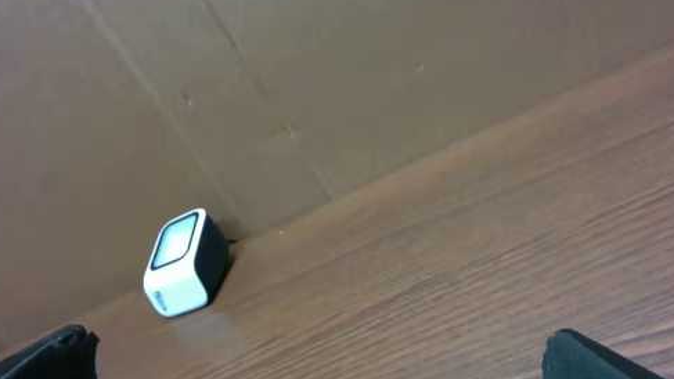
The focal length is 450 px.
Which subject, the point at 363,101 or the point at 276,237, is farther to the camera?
the point at 276,237

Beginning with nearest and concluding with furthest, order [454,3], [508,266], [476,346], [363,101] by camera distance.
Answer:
1. [476,346]
2. [508,266]
3. [454,3]
4. [363,101]

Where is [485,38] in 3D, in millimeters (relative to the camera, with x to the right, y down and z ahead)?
(181, -186, 550)

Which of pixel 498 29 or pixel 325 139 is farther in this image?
pixel 325 139

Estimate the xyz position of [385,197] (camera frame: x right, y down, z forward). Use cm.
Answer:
(6.3, 1.0, 58.6)

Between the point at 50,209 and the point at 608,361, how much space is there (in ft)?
2.719

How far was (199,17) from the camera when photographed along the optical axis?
0.562 metres

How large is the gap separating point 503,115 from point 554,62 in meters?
0.086

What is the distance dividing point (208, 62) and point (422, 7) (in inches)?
11.11

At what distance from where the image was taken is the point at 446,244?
43.7 cm

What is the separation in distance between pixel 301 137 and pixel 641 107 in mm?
400

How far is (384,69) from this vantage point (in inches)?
22.69

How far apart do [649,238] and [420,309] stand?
0.177 meters

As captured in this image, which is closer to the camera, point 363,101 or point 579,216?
point 579,216

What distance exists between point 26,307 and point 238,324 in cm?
59.4

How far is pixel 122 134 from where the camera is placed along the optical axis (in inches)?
25.50

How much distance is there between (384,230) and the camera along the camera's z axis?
515 millimetres

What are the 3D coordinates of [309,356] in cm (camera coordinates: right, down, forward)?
(-2.5, 14.9, 40.0)

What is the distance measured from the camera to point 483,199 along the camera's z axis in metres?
0.465

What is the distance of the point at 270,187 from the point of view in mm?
668

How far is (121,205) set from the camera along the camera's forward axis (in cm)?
70.8

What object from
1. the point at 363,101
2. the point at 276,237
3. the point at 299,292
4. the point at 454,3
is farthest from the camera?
the point at 276,237

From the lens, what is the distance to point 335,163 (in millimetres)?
643
